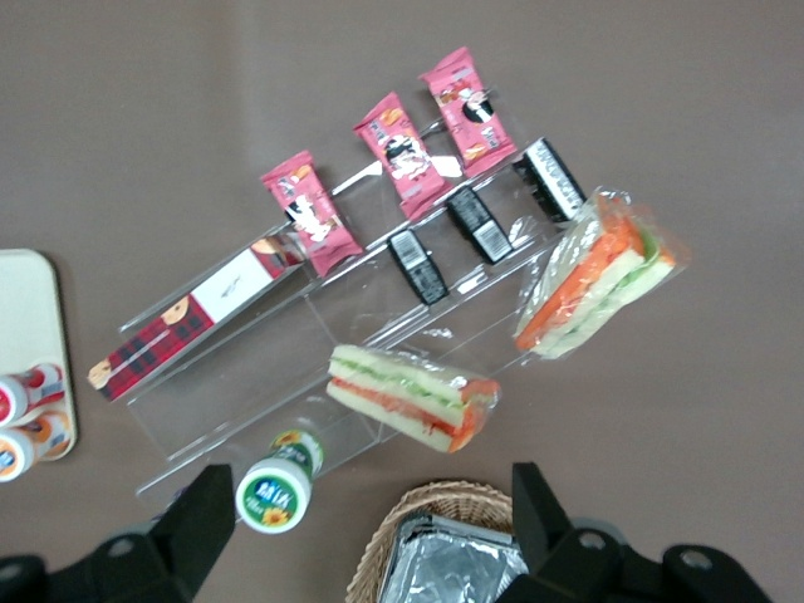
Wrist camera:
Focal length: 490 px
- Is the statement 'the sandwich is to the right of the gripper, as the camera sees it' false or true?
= true
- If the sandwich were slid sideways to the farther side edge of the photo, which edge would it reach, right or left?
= left
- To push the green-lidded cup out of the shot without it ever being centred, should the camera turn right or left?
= right
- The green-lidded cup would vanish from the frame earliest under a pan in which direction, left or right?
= right
